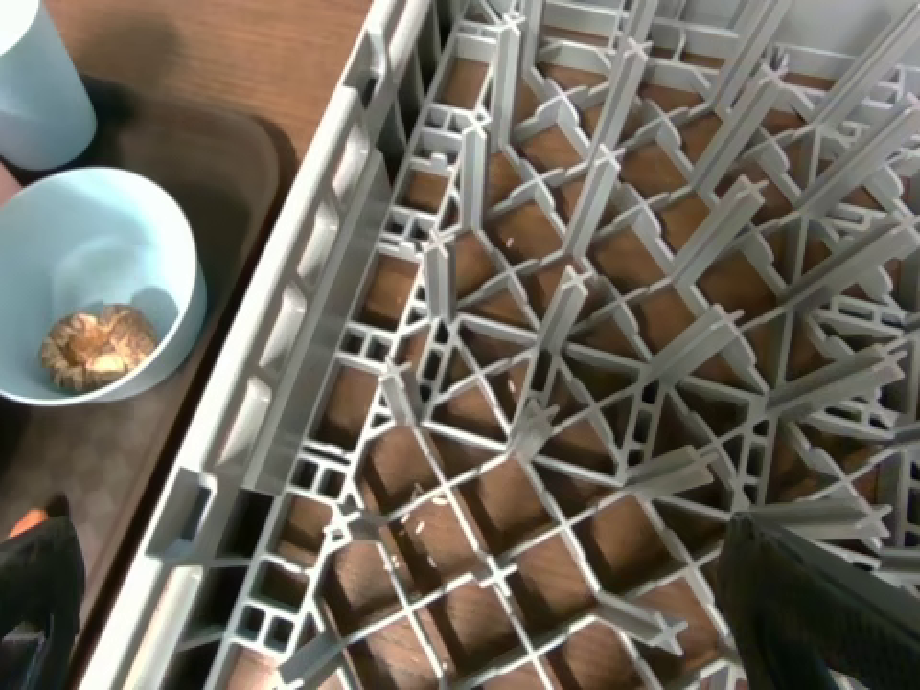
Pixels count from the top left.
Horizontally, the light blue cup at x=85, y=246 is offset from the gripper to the left.
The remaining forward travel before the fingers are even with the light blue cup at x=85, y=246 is 26 centimetres.
